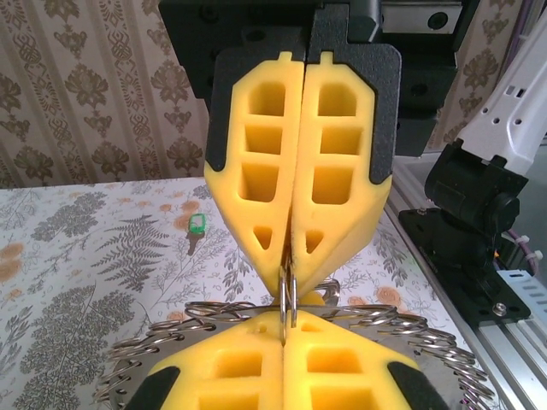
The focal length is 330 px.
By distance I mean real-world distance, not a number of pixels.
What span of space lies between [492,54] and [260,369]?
2.318 feet

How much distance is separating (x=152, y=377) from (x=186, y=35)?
0.103 m

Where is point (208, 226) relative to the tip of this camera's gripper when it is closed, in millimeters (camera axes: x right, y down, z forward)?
(-103, -3, 401)

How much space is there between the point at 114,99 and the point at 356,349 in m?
0.625

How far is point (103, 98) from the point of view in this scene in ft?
1.877

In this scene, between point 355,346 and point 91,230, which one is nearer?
point 355,346

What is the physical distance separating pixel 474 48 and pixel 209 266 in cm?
57.3

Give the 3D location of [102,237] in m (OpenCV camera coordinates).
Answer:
(-0.251, 0.046, 0.480)

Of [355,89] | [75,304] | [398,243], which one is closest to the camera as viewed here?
[355,89]

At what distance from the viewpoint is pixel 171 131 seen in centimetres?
61.7

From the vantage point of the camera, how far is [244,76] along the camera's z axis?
3.76 inches

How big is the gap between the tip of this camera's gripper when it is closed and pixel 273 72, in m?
0.072

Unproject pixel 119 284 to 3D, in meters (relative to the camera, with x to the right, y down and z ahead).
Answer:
(-0.192, 0.097, 0.404)

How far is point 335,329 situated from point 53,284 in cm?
44.3

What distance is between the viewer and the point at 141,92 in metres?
0.573

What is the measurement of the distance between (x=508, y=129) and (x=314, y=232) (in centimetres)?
32.0

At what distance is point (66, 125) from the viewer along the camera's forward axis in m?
0.592

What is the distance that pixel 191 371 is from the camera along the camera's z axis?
0.063 meters

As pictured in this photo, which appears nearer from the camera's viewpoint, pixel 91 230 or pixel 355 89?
pixel 355 89

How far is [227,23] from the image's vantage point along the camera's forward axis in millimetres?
107

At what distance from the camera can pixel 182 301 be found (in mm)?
383

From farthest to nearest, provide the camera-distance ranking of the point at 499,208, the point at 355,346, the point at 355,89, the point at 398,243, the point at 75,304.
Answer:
1. the point at 398,243
2. the point at 75,304
3. the point at 499,208
4. the point at 355,89
5. the point at 355,346

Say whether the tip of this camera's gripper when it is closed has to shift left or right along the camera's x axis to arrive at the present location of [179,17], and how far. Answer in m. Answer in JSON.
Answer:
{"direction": "left", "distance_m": 0.033}

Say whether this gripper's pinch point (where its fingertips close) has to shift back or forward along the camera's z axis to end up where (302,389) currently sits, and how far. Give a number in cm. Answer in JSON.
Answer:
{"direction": "back", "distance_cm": 3.6}

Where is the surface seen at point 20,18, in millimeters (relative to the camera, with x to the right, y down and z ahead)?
(-383, -281, 496)

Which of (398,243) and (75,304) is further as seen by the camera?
(398,243)

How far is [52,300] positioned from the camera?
1.265 feet
